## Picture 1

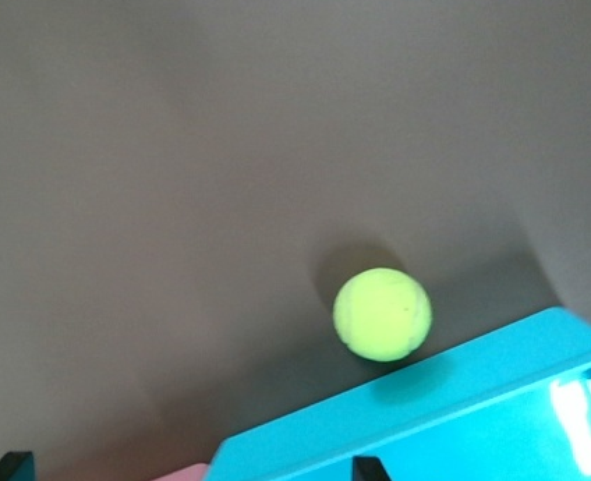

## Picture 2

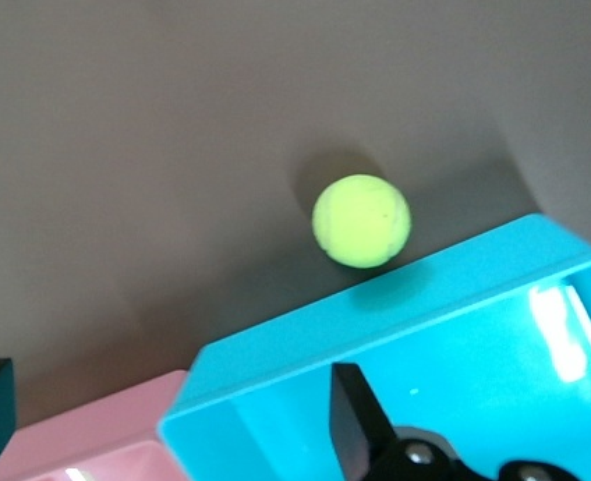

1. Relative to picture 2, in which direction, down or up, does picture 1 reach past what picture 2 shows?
Up.
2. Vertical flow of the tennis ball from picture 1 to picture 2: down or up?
Up.
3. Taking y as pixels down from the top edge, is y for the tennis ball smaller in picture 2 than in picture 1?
Yes.
